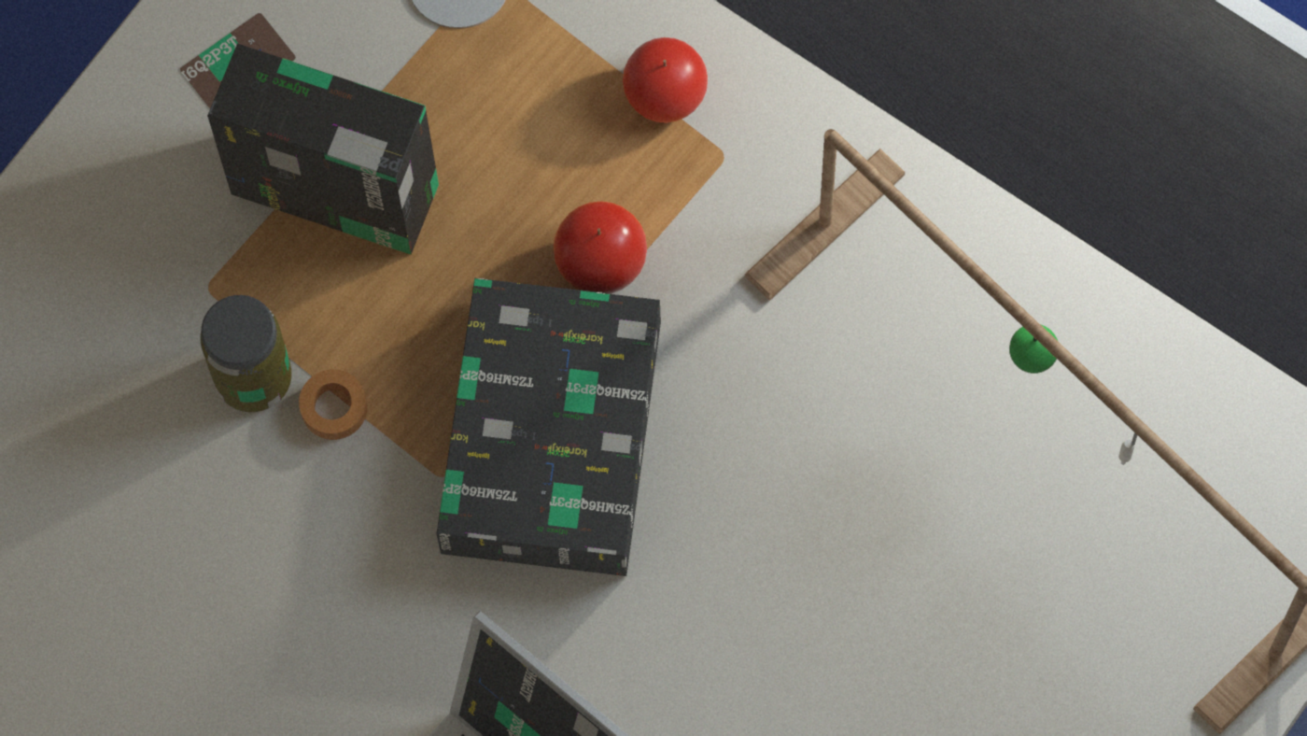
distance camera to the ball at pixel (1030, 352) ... 3.55 meters
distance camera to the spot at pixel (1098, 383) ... 3.51 meters
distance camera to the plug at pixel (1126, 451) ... 3.55 meters
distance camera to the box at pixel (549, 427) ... 3.67 meters
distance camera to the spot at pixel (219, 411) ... 3.75 meters
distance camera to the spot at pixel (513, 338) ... 3.70 meters
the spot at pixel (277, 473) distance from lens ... 3.73 meters
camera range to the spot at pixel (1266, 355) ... 4.29 meters
